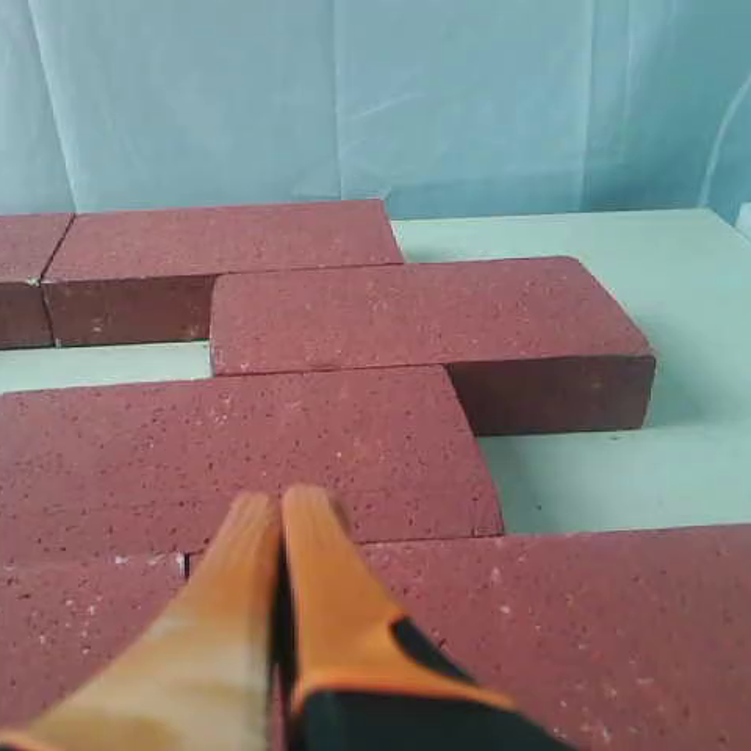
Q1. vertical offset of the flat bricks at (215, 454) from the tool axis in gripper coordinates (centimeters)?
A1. down: 9.6

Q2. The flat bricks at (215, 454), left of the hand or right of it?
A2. left

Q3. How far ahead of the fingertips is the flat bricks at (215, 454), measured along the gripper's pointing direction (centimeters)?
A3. 20.7

